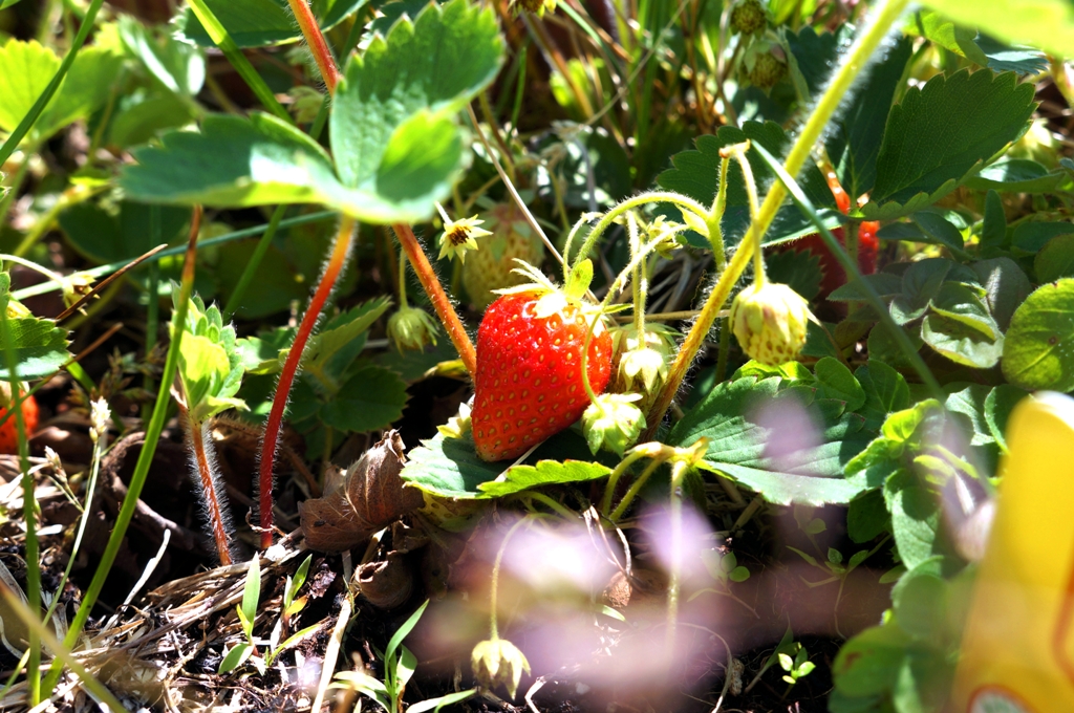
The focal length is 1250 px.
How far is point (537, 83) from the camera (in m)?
0.377
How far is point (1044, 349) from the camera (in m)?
0.212
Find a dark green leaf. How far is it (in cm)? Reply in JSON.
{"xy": [754, 437], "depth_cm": 21.9}
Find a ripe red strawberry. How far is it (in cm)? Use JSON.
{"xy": [533, 369], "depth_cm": 22.2}
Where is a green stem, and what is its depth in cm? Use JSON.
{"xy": [143, 455], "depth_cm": 21.3}
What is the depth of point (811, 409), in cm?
21.7
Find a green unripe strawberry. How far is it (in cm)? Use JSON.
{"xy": [500, 255], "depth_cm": 28.4}
